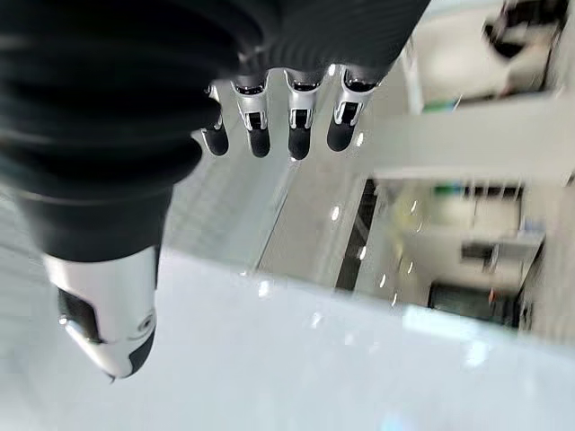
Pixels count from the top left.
Estimate the real-world distance between pixel (x=248, y=22) and pixel (x=99, y=265).
A. 2.9 centimetres B. 1.3 centimetres C. 13.7 centimetres D. 6.3 centimetres
D
Estimate the real-world distance between pixel (x=142, y=346) and pixel (x=247, y=37).
A. 5.9 centimetres B. 8.9 centimetres
B
Estimate the real-world distance between pixel (x=70, y=127) and pixel (x=261, y=126).
A. 6.2 centimetres B. 13.4 centimetres
B
What distance separates pixel (x=248, y=22) from the camera?
A. 11.9 centimetres B. 3.2 centimetres C. 6.1 centimetres D. 23.2 centimetres
C
Which is closest to the camera between pixel (x=70, y=127) and pixel (x=142, y=346)?
A. pixel (x=142, y=346) B. pixel (x=70, y=127)
B
Checking: how far is pixel (x=261, y=126) from my camera right now?
A. 17.1 centimetres B. 32.3 centimetres
A
Tell me whether pixel (x=66, y=50) is closer to the camera than pixel (x=247, y=37).
A. No B. Yes
B
What's the camera depth reading for pixel (x=99, y=265)?
A. 6.4 centimetres B. 0.7 centimetres C. 3.0 centimetres D. 1.4 centimetres
A
